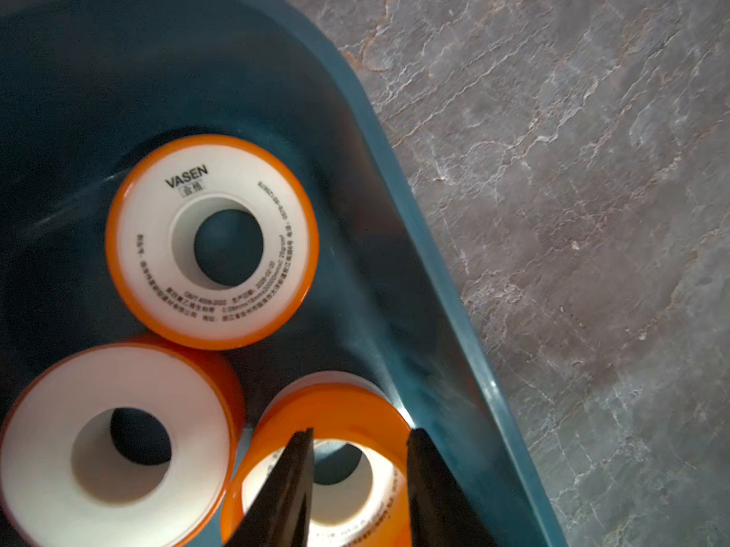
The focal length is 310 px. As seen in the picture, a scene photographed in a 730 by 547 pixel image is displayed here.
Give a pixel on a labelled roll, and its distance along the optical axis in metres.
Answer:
(211,240), 0.127 metres

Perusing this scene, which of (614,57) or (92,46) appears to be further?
(614,57)

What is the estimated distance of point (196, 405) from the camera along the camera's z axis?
105 millimetres

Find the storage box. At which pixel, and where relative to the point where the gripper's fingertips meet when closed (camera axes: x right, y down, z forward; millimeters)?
(446,303), offset (23, -42, -15)

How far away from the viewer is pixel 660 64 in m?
0.173

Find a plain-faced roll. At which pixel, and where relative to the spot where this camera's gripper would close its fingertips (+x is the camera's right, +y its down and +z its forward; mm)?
(115,445), offset (-98, 14, 25)

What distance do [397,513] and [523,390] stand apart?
90 millimetres

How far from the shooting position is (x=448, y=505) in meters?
0.066

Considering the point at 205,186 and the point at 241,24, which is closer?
the point at 241,24

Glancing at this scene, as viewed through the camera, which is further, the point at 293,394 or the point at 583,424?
the point at 583,424

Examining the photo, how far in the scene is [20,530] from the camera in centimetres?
9.4

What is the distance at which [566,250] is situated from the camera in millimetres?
165

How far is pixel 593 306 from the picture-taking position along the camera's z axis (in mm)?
169

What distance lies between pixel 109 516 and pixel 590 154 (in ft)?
0.829

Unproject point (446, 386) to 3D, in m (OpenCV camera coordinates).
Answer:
(0.028, 0.037, 0.109)

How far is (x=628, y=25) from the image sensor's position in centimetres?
16.8

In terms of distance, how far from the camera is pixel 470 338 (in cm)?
8.2

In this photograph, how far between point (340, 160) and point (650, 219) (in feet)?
0.603

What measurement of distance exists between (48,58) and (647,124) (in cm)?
25.4

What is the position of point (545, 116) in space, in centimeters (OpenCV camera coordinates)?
(9.3, -7.6, 16.0)
